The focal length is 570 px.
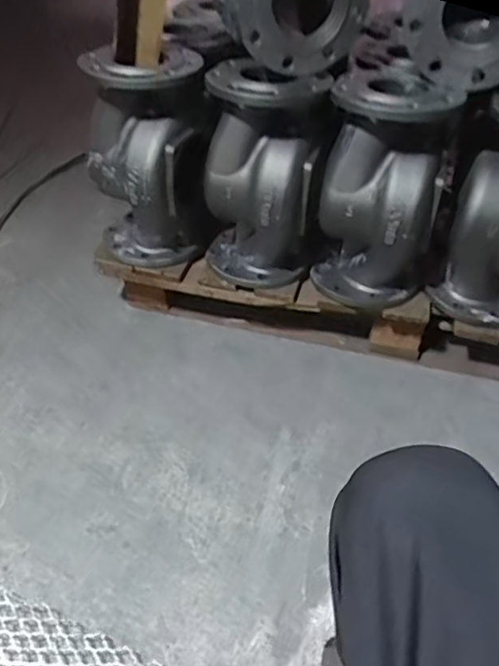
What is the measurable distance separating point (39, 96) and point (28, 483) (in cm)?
105.5

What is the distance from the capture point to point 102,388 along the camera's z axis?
1.133 m

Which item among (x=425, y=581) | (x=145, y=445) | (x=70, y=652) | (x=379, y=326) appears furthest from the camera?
(x=379, y=326)

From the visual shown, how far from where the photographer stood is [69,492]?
955 millimetres

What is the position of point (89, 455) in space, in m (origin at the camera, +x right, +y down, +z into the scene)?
(-0.285, 0.219, 1.011)

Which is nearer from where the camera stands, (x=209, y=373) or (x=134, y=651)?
(x=134, y=651)

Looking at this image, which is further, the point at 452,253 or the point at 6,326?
the point at 6,326

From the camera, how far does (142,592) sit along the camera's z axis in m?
0.828

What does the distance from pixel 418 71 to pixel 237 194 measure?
1.170 ft

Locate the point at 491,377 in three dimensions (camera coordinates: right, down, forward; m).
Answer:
(0.510, 0.094, 1.203)

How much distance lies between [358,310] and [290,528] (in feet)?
1.471

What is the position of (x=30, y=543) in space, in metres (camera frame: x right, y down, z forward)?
(-0.343, 0.329, 0.884)

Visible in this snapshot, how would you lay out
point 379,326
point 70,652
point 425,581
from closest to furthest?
1. point 425,581
2. point 70,652
3. point 379,326

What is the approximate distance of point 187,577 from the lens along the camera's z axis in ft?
2.768

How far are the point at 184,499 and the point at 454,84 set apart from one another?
2.516 feet

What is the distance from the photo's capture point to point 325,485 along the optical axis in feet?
3.251

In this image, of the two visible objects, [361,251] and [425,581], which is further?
[361,251]

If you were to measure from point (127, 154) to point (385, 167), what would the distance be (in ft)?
1.487

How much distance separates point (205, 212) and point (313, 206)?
0.272m

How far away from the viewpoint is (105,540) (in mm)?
889

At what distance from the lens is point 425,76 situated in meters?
0.886

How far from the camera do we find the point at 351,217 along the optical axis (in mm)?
1012

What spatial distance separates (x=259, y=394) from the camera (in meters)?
1.135
